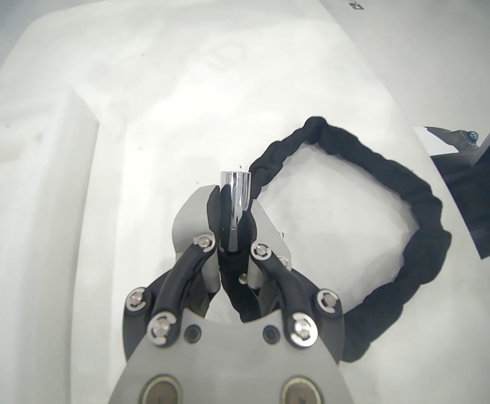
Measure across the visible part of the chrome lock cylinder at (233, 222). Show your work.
Physical span ≈ 4.9 cm
Opposite edges: (232, 251), (235, 171)
Apparent span = √((235 - 232)² + (251 - 171)²) = 80 px
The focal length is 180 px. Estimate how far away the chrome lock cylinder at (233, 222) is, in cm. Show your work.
Distance = focal length × physical span / apparent span = 180 × 4.9 / 80 = 11.0 cm
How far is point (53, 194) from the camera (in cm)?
14.5
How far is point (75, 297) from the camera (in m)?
0.143
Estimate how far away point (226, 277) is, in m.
0.109
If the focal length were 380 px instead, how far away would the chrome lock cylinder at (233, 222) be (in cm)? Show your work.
Distance = focal length × physical span / apparent span = 380 × 4.9 / 80 = 23.3 cm
